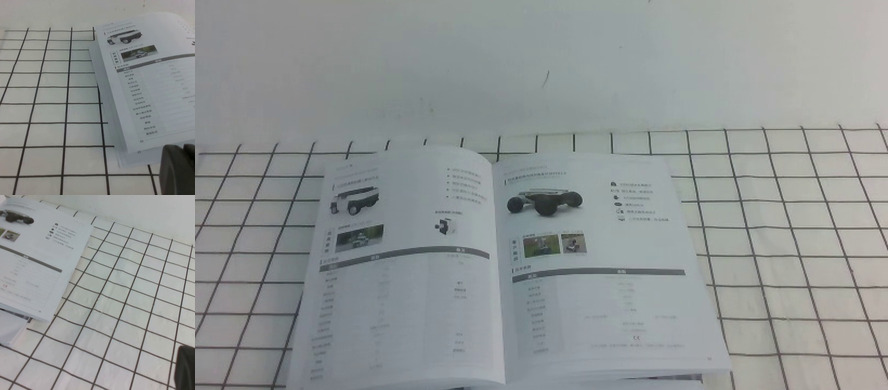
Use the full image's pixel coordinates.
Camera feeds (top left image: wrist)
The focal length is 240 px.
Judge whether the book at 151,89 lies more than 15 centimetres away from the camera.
Yes
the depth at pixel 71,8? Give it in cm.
49.1 centimetres
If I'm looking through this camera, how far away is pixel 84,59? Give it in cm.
42.5 centimetres
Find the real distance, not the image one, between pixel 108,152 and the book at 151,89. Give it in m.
0.098 metres
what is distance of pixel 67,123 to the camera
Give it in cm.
31.5 centimetres
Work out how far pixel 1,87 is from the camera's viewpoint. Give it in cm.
36.3 centimetres
